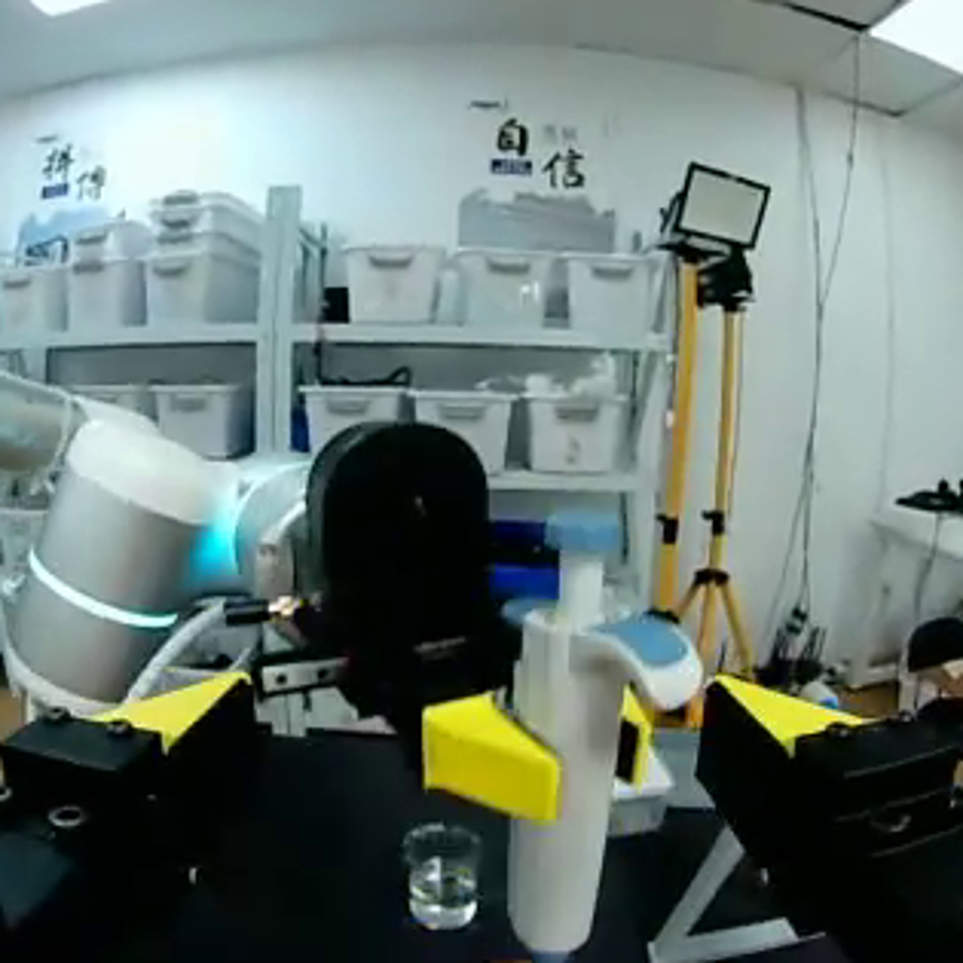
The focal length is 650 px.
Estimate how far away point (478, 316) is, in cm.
186.7
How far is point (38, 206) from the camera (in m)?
2.210
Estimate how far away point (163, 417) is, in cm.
186.2
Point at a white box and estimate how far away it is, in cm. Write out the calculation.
Pixel: (576, 429)
Opposite edges: (530, 434), (622, 434)
Size in the image = 622 - 530 = 92 px
True size ≈ 26.4 cm
Depth = focal length × true size / size in the image = 650 × 26.4 / 92 = 186.5 cm
